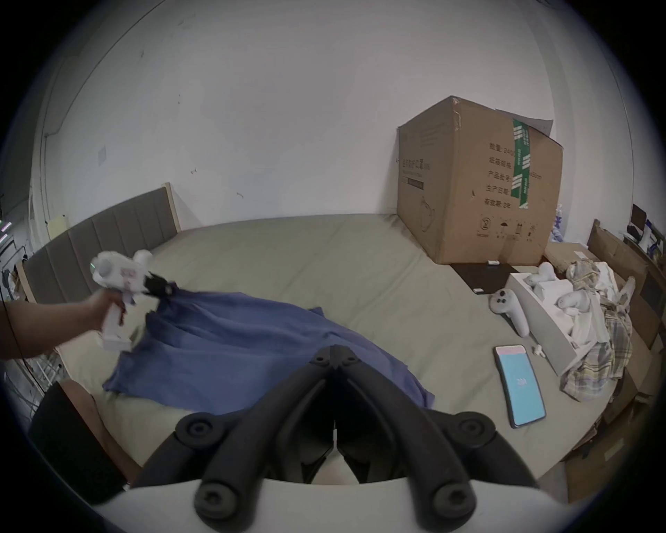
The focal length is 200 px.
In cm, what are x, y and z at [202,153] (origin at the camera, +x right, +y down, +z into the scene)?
(-83.0, -72.1, 93.5)

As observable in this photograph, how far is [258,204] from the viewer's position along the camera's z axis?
1.101m

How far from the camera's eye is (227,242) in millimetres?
809

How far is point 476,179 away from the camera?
1.364 feet

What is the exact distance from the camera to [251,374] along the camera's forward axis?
241mm

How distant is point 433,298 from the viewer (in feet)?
1.355

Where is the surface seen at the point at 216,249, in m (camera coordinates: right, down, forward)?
(-0.496, -0.073, 0.744)

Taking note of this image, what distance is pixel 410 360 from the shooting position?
28.3cm

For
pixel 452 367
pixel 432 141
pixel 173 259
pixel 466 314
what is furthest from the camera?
pixel 173 259

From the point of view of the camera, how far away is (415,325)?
35.0 centimetres

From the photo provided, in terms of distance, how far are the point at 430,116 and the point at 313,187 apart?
0.718 meters

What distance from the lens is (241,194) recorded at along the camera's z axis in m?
1.073

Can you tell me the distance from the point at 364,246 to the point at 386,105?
0.811 metres

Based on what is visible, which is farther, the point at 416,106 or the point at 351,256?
the point at 416,106

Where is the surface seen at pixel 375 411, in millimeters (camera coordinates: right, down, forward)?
(15, 52, 57)

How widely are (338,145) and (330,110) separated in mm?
202

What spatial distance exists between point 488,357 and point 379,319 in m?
0.227

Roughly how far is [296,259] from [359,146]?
736 mm

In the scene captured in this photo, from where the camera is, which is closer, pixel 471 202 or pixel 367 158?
pixel 471 202

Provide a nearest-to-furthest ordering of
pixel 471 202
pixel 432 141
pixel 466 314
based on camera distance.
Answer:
1. pixel 466 314
2. pixel 471 202
3. pixel 432 141

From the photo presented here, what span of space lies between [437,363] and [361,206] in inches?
37.72

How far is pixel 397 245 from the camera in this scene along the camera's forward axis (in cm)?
68.1

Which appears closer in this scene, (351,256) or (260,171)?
(351,256)
